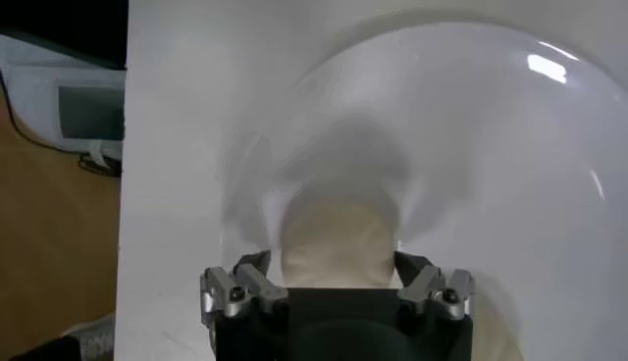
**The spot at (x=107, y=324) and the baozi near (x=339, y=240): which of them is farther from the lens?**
spot at (x=107, y=324)

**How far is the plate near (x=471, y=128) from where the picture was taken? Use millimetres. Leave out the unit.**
233

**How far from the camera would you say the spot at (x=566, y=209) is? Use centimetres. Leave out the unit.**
23.4

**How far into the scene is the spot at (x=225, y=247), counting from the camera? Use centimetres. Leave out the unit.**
23.7

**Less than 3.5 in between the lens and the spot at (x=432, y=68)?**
No.

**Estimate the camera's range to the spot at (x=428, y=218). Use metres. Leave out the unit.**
0.238

